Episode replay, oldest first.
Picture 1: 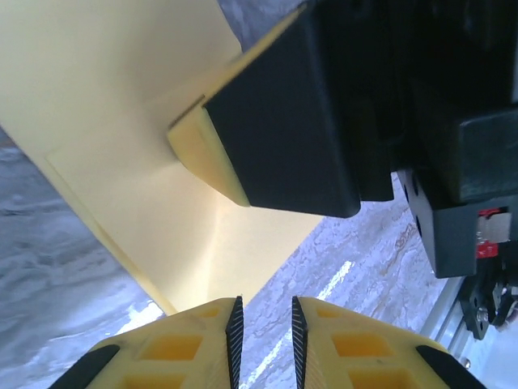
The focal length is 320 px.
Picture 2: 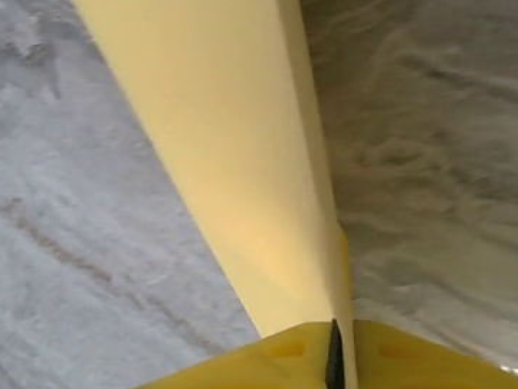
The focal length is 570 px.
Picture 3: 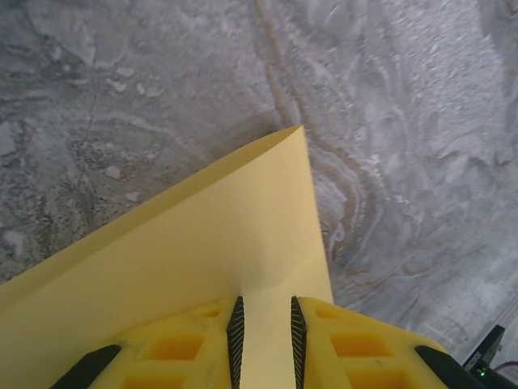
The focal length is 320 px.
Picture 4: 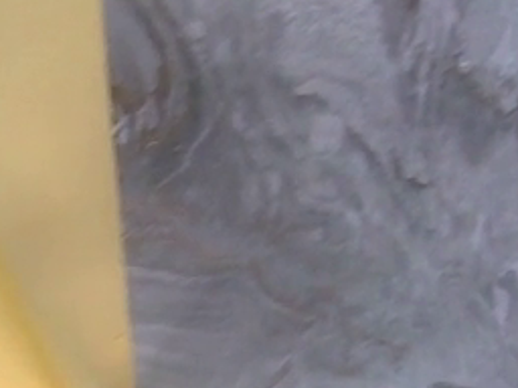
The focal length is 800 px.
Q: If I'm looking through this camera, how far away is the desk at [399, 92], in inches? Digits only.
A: 13.7
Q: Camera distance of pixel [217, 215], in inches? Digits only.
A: 10.0
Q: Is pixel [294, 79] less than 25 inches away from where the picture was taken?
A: yes
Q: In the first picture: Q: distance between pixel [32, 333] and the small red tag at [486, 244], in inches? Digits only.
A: 5.2
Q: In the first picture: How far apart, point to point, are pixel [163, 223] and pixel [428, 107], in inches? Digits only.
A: 3.9
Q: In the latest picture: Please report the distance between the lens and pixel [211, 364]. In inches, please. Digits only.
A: 10.2
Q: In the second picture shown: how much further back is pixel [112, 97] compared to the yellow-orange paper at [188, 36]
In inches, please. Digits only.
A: 1.2
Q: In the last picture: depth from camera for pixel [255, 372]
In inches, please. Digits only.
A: 11.0
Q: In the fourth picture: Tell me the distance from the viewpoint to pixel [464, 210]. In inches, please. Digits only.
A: 16.6
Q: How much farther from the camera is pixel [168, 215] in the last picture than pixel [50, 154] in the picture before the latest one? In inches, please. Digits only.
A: 6.9
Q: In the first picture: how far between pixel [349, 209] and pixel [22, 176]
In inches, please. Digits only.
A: 4.0
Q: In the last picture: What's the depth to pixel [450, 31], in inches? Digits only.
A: 15.1
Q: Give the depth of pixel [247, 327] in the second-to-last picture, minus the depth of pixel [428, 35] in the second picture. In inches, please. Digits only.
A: 0.9
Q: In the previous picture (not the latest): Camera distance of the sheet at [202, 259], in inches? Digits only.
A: 3.1
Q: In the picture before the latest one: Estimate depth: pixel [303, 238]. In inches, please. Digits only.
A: 4.2
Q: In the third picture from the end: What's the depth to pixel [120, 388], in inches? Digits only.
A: 9.9
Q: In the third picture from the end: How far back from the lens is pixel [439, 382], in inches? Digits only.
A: 2.7
